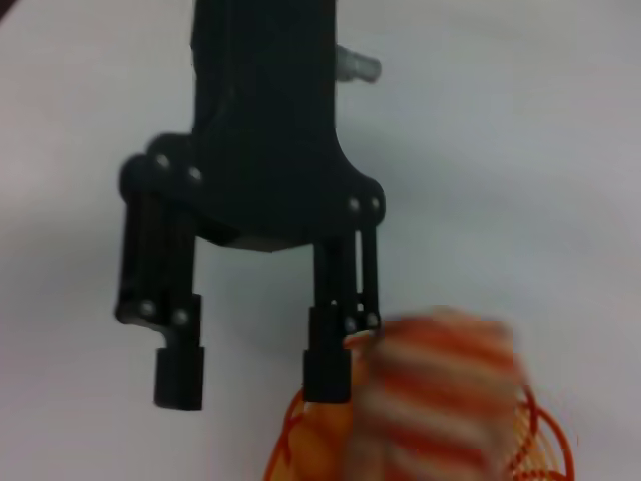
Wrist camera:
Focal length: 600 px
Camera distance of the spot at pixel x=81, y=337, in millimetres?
287 mm
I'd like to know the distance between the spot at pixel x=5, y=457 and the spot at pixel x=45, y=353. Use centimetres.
4.7 cm
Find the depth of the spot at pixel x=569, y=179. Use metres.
0.419 m
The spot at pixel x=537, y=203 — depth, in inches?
15.7 in
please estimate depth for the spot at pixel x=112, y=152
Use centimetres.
35.2 cm
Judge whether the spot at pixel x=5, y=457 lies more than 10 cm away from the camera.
yes
